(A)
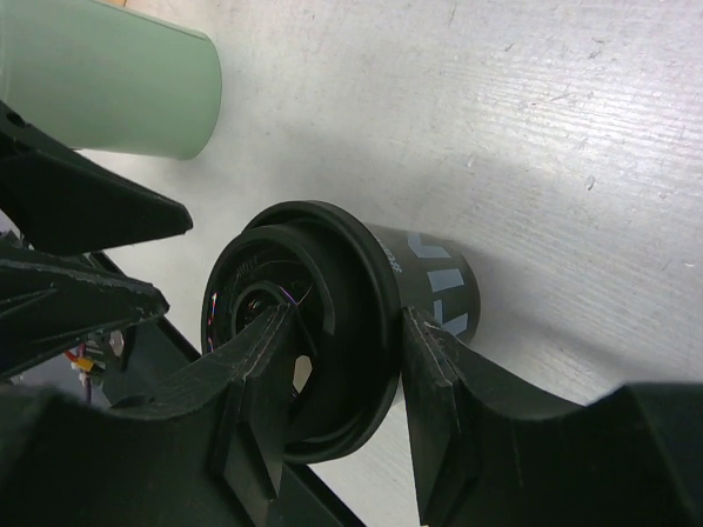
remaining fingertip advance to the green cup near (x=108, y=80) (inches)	7.4
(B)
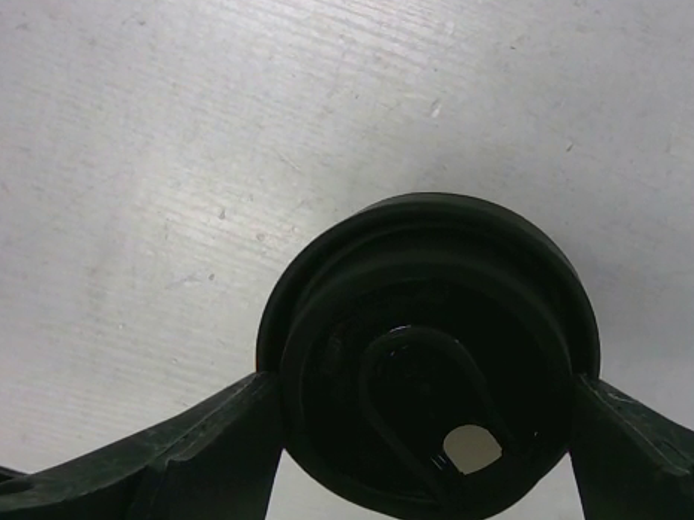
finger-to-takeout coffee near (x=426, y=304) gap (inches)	0.8
